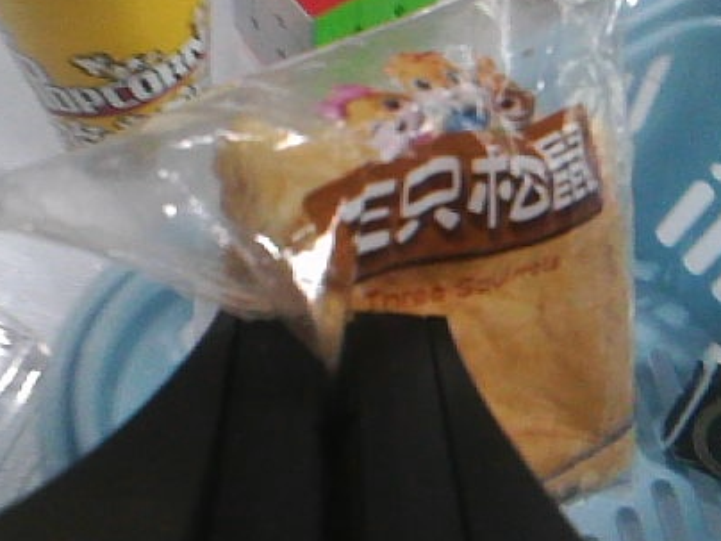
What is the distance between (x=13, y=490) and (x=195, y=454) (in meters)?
0.37

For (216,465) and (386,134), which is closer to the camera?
(216,465)

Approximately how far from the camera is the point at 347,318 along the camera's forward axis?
0.11 metres

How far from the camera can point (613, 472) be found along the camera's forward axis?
0.17 meters

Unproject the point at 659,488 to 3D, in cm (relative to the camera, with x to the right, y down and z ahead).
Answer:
(13.6, 9.8, 41.8)

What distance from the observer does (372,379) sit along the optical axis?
0.326ft

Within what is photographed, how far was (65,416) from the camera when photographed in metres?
0.24

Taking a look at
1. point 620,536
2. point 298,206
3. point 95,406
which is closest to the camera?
point 298,206

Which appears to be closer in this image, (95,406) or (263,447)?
(263,447)

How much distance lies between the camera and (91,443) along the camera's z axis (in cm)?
23.6

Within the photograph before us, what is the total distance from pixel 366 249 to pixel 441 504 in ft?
0.14

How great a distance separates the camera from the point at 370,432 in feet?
0.29

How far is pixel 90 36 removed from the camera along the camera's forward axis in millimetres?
362

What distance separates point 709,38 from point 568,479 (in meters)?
0.26

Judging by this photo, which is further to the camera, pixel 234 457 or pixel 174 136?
pixel 174 136

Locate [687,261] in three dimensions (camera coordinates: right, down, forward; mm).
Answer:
(162, -5, 444)

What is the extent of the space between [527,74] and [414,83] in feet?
0.07

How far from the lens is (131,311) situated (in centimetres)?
25.9

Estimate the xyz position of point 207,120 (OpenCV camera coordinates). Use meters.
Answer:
(-0.021, -0.021, 0.119)

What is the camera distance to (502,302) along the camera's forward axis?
0.443 feet

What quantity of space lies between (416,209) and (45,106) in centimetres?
36.6

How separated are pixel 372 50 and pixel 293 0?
1.055 feet

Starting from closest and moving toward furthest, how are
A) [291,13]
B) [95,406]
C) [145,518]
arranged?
1. [145,518]
2. [95,406]
3. [291,13]
